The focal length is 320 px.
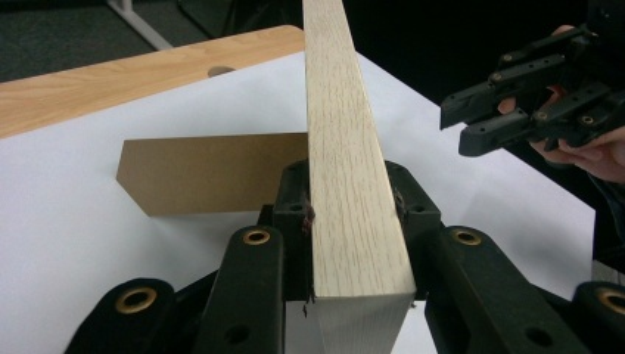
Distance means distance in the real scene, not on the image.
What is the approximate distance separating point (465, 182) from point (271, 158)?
29.4 cm

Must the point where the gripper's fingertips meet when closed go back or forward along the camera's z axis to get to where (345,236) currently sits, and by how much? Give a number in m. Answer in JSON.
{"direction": "back", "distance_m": 0.039}

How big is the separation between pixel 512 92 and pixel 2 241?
0.361m

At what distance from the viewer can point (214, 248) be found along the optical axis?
254 millimetres

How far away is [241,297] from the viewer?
55mm

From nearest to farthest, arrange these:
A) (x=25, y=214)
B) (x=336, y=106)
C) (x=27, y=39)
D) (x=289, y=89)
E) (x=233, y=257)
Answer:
(x=233, y=257), (x=336, y=106), (x=25, y=214), (x=289, y=89), (x=27, y=39)

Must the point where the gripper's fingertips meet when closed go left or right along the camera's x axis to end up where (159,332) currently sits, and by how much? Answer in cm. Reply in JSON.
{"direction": "left", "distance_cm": 3.4}

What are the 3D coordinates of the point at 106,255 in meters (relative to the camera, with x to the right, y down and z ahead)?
(-0.146, 0.056, 0.226)

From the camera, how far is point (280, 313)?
2.07 inches

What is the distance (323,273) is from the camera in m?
0.068

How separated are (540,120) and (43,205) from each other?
34.4cm

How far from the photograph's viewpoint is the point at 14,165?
0.249 meters

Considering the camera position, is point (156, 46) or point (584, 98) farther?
point (156, 46)

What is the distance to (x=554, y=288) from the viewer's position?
1.124ft

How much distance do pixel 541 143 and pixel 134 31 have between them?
1706 millimetres

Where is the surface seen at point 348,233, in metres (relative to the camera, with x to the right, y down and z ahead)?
(0.008, 0.013, 0.075)

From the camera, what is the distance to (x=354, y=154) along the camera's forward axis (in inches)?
3.69

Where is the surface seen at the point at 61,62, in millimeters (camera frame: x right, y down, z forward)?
(-946, -432, 1194)

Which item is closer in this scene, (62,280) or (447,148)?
(62,280)

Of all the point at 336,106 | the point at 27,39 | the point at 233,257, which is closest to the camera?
the point at 233,257

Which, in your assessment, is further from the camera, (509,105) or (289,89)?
(289,89)

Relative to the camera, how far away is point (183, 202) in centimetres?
25.4

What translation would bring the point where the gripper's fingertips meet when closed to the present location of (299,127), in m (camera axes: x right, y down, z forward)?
(-0.025, -0.068, 0.276)

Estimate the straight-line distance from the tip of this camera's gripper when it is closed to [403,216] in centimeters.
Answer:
3.7

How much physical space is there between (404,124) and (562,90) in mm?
247

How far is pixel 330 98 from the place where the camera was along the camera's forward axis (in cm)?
12.1

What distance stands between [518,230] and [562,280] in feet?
0.220
